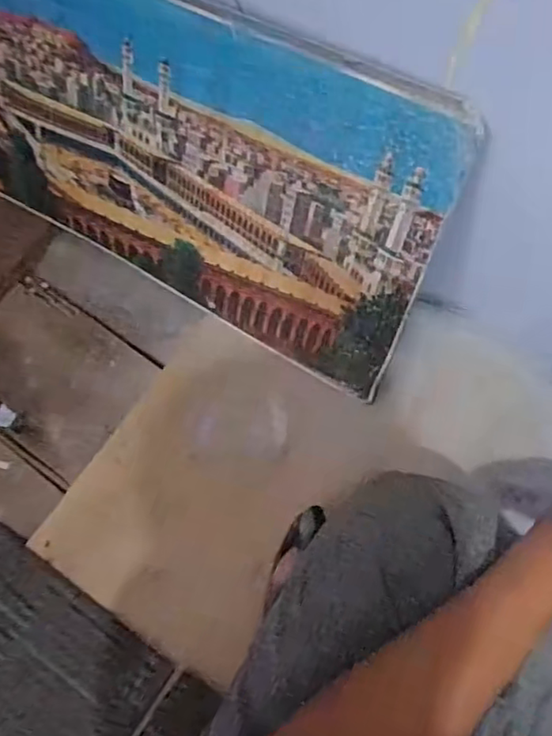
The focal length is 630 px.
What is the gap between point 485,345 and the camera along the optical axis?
783 mm

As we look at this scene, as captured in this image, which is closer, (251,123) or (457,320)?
(251,123)

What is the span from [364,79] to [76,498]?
554mm

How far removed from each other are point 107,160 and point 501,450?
59.5cm

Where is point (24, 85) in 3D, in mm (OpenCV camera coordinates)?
(-291, -327, 735)

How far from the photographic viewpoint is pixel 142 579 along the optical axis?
0.733 meters

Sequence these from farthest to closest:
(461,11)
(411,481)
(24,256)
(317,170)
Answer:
(24,256)
(461,11)
(317,170)
(411,481)

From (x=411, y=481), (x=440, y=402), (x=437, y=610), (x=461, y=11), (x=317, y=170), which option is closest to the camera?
(x=437, y=610)

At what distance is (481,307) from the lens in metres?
0.771

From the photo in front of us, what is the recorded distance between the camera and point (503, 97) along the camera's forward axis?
27.75 inches

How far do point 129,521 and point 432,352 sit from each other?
1.376ft

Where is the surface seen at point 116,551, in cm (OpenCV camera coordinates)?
(-18.8, 21.7, 74.3)

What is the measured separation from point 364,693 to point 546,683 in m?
0.129

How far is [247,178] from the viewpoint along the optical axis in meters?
0.665

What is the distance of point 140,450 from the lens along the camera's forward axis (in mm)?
774

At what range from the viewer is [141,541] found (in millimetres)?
746

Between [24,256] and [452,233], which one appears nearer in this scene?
[452,233]

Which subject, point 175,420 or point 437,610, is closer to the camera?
point 437,610

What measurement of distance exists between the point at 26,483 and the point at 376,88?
26.29 inches

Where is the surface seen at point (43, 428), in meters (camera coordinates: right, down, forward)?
(-0.312, 0.081, 0.849)

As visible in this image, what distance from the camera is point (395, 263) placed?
2.073 ft

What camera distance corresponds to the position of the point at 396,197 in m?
0.586

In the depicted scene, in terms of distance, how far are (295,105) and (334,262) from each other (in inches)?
6.41
